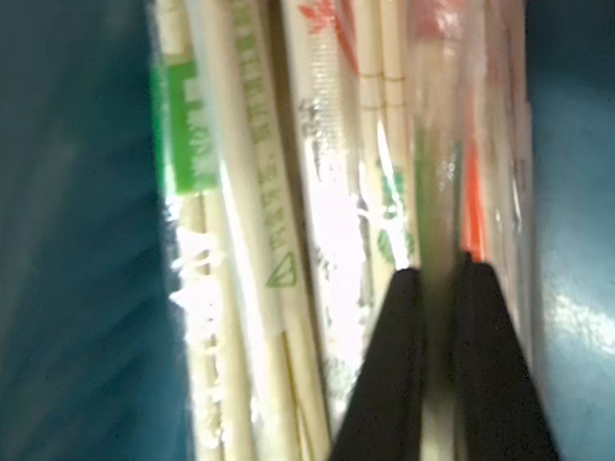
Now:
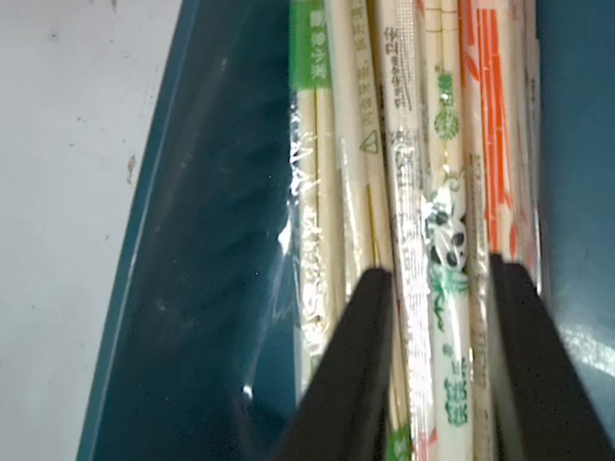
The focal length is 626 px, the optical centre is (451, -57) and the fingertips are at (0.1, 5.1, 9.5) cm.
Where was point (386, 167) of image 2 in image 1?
[311, 305]
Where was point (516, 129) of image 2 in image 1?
[498, 243]
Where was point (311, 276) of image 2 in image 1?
[209, 451]
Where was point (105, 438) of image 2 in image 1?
out of view
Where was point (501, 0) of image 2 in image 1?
[474, 61]
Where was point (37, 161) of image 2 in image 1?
out of view
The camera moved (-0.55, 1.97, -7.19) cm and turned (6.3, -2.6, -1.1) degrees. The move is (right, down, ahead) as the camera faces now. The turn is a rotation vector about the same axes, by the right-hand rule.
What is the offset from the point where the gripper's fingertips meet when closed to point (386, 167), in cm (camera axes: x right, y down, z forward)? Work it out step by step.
Same point in image 1: (311, 305)
Lens distortion: small
Without the rotation = (311, 305) rotated by (-6.3, 2.6, 1.1) degrees = (323, 397)
Parallax in y = 397 - 167 = 230 px
Pixels from centre = 397 - (-57) = 454 px
Depth = (focal length * move down - pixels from centre * move ahead) / parallax = (626 * 1.97 - 454 * (-7.19)) / 230 = (1233.22 - (-3264.26)) / 230 = 4497.48 / 230 = 19.6 cm
Right of the camera: about -2.0 cm
Down from the camera: about 6.5 cm
From the fingertips = (right, down, depth) - fingertips = (-2.0, 6.5, 19.6) - (0.1, 5.1, 9.5) = (-2.1, 1.4, 10.1) cm
Would the fingertips close on that exact spot? no
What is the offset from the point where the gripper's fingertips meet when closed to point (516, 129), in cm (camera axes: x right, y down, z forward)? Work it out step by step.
Same point in image 1: (498, 243)
Lens distortion: small
Without the rotation = (498, 243) rotated by (-6.3, 2.6, 1.1) degrees = (524, 336)
Parallax in y = 336 - 129 = 207 px
Pixels from centre = 336 - (-57) = 393 px
Depth = (focal length * move down - pixels from centre * move ahead) / parallax = (626 * 1.97 - 393 * (-7.19)) / 207 = (1233.22 - (-2825.67)) / 207 = 4058.89 / 207 = 19.6 cm
Right of the camera: about 2.0 cm
Down from the camera: about 5.4 cm
From the fingertips = (right, down, depth) - fingertips = (2.0, 5.4, 19.6) - (0.1, 5.1, 9.5) = (1.9, 0.3, 10.1) cm
Would the fingertips close on that exact spot? no
